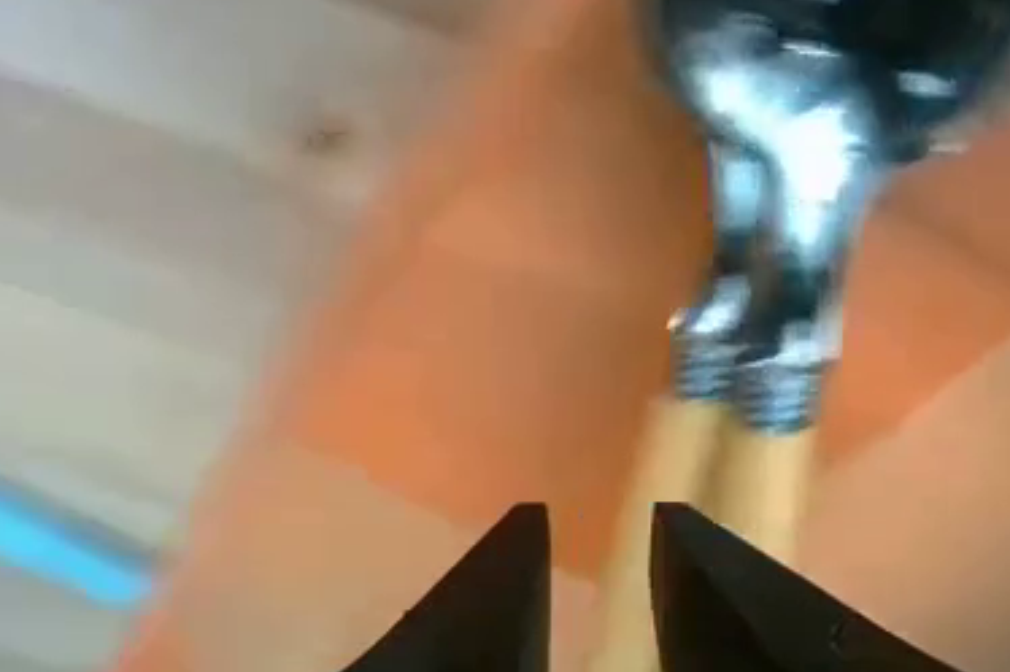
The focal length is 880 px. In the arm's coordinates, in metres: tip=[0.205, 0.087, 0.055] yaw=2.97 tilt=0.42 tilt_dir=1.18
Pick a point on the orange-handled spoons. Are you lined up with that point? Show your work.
Orange-handled spoons: at (741, 503)
Spot straight below the gripper: (629, 264)
Offset right in the picture ~ 0.018 m
Offset up in the picture ~ -0.013 m
Picture right, in the arm's axes = (cos(yaw), sin(yaw)) = (cos(2.97), sin(2.97)) = (-0.985, 0.171)
Picture up, in the arm's axes = (-sin(yaw), cos(yaw)) = (-0.171, -0.985)
Move = offset right * picture right + offset up * picture up = 0.018 * (-0.985, 0.171) + (-0.013) * (-0.171, -0.985) = (-0.016, 0.016) m
New position = tip + move = (0.205, 0.087) + (-0.016, 0.016) = (0.189, 0.103) m
Length of the move = sqrt((-0.016)**2 + 0.016**2) = 0.023 m
Lined up (within 0.02 m)? 0.023 >= 0.02, so no
